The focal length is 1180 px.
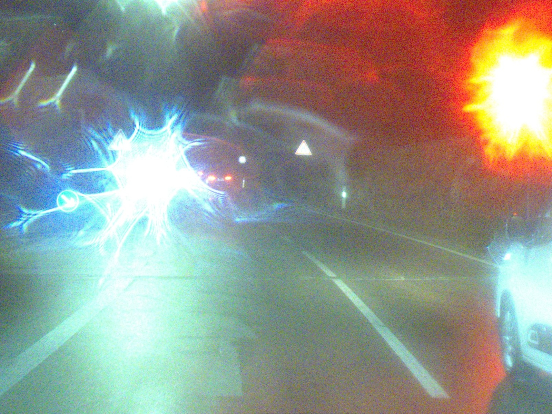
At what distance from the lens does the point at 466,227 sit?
29.2 metres

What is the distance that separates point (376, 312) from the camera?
13397 mm

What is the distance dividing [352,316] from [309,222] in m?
47.1

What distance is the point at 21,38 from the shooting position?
107 feet

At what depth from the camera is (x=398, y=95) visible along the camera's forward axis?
5641 centimetres

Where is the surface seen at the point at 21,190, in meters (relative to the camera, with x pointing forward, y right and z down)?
(32.91, -7.05, -0.46)

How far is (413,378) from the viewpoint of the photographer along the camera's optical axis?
29.7 ft

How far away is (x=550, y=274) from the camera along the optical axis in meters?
7.84

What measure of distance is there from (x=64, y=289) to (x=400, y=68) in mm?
23795

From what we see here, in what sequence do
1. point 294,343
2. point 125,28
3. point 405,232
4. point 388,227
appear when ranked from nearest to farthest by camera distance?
point 294,343 → point 405,232 → point 388,227 → point 125,28

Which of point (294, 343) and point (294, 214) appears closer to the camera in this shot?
point (294, 343)

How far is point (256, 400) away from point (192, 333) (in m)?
3.18

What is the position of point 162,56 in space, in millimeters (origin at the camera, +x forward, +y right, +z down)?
(40930, -3930, -5189)

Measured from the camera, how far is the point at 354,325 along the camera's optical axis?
12222mm

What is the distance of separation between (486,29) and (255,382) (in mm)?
28693

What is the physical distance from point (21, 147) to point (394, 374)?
25.0 metres

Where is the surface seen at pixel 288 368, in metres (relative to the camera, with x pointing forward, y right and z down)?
(9.52, 0.10, 1.29)

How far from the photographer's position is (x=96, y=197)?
1309 inches

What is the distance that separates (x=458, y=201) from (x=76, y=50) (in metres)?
11.3

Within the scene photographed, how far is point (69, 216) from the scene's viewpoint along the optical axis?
33.3 metres

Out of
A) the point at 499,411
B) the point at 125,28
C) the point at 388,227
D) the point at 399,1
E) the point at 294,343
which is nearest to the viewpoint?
the point at 499,411

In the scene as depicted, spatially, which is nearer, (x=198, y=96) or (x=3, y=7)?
(x=3, y=7)

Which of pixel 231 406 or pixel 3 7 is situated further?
pixel 3 7
